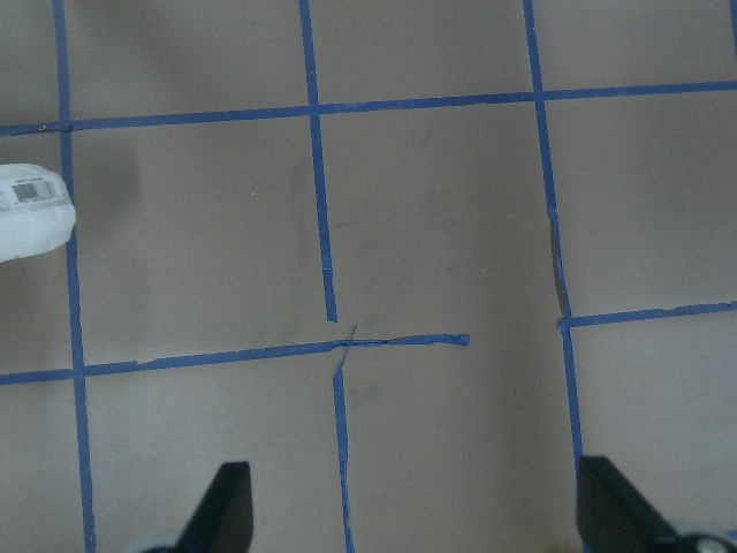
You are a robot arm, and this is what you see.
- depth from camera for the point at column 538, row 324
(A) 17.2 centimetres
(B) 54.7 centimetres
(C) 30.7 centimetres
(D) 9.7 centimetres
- (B) 54.7 centimetres
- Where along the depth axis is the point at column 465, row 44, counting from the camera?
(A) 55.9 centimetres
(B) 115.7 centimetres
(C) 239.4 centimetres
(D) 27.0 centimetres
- (A) 55.9 centimetres
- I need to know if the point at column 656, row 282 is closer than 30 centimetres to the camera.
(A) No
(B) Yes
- (A) No
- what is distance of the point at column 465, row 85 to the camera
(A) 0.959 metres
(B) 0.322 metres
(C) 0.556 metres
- (C) 0.556 metres
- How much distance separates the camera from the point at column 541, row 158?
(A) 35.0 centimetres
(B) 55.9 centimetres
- (B) 55.9 centimetres
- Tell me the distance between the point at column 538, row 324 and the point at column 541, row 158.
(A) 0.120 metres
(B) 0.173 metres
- (B) 0.173 metres
